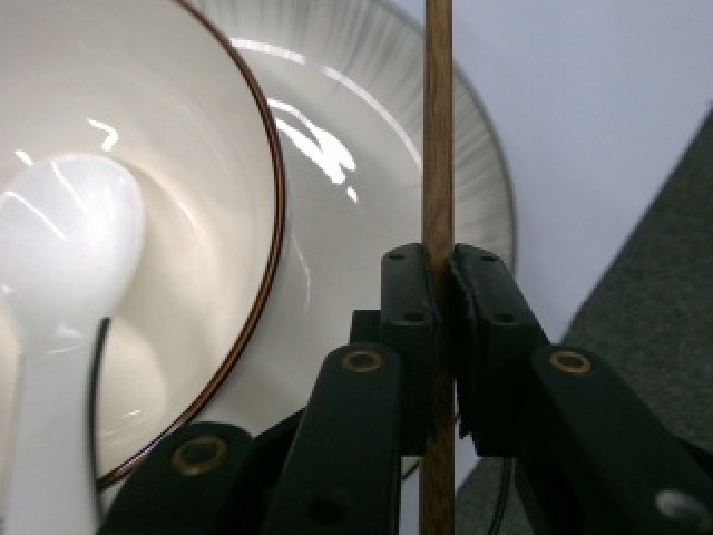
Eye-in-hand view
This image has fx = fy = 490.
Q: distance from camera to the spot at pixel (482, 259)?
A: 4 inches.
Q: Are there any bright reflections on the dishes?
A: Yes, several shiny white glints
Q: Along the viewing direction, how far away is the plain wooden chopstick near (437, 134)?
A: 5 inches.
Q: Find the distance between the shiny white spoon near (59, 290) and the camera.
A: 5 inches.
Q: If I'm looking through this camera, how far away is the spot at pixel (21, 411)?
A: 4 inches.
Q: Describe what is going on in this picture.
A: A black gripper is holding a thin wooden stick that looks like a chopstick. Beside it, a white spoon rests in a pale bowl with a brown rim, and a larger pale dish sits underneath. The dishes are on a white surface, with a dark grey area off to the right.
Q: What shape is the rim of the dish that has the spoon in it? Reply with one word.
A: Round
